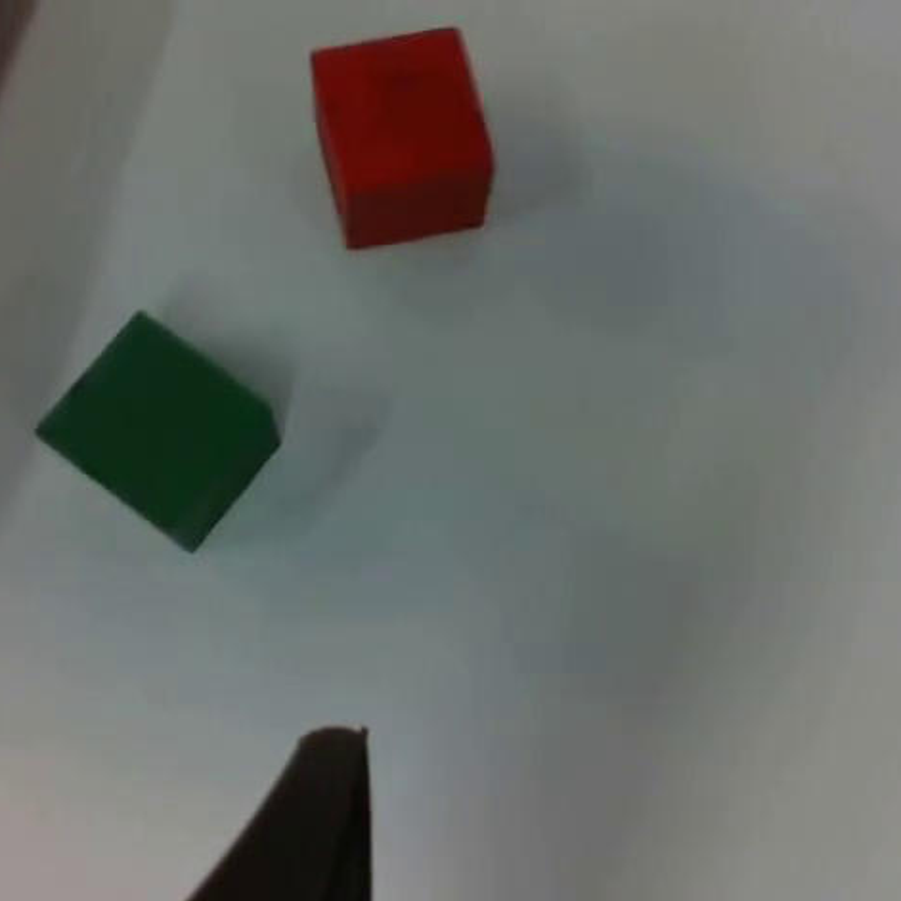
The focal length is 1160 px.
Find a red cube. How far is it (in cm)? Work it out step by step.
Position in the image: (402, 132)
Opposite edges: (385, 40), (424, 237)
Size in pixels = √((424 - 385)² + (237 - 40)²) = 201 px
Physical size ≈ 6.5 cm
Depth = focal length · physical size / size in pixels = 1160 · 6.5 / 201 = 37.5 cm
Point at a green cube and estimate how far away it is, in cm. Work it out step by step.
Position in the image: (159, 429)
Opposite edges: (88, 369), (244, 490)
Size in pixels = √((244 - 88)² + (490 - 369)²) = 197 px
Physical size ≈ 6.2 cm
Depth = focal length · physical size / size in pixels = 1160 · 6.2 / 197 = 36.5 cm
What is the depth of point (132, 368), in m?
0.347
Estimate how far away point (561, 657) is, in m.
0.383
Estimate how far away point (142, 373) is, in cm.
34.7
